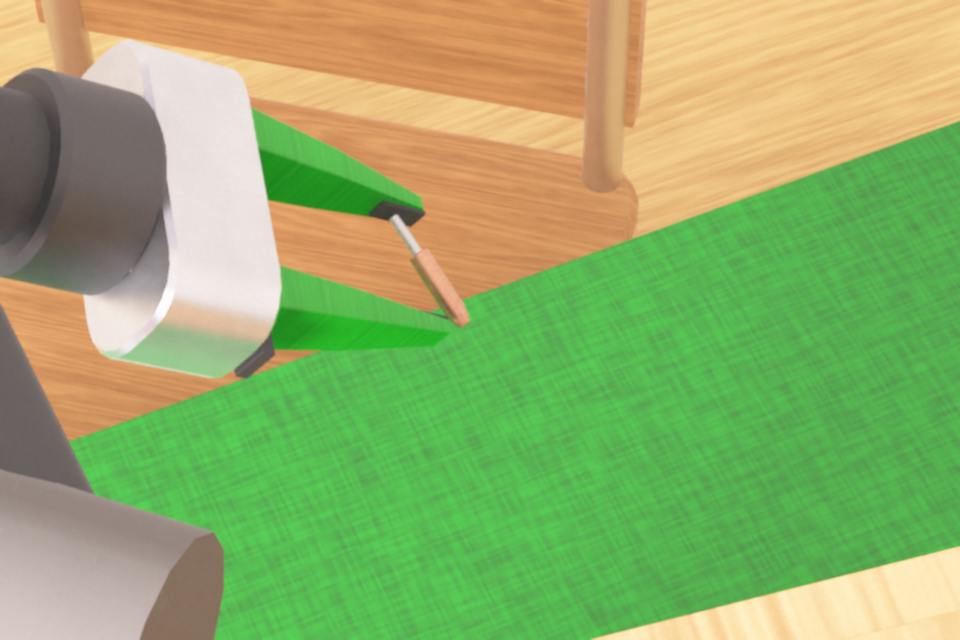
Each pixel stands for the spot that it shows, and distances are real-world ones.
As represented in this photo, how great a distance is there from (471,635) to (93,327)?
1.011 ft

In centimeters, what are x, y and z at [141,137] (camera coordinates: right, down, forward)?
(-11.4, -6.1, 89.5)

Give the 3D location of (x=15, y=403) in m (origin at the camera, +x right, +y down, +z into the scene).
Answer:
(-0.127, 0.023, 0.725)

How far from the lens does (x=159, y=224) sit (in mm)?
899

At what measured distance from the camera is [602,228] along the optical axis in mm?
1809

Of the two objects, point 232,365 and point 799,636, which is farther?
point 232,365

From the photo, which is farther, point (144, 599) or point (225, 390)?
point (225, 390)

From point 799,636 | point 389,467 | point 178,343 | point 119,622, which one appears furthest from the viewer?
point 389,467

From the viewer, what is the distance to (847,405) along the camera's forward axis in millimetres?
1233

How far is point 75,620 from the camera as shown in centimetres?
66.0

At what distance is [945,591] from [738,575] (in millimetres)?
703

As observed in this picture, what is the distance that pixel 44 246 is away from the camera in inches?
34.64

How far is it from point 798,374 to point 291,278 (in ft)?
1.231

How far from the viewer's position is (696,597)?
1175 mm

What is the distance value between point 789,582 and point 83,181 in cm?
43.5

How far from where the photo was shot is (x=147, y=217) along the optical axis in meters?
0.894

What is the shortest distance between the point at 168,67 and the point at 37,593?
0.313 metres

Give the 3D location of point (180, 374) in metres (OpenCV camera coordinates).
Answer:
(-0.196, 0.036, 1.742)

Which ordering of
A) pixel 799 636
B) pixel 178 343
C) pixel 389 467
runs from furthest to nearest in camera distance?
pixel 389 467
pixel 178 343
pixel 799 636

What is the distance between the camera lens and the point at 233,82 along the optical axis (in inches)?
37.49

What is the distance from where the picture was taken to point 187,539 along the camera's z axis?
0.678 metres

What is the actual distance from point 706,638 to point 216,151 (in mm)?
484

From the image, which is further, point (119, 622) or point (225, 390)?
point (225, 390)
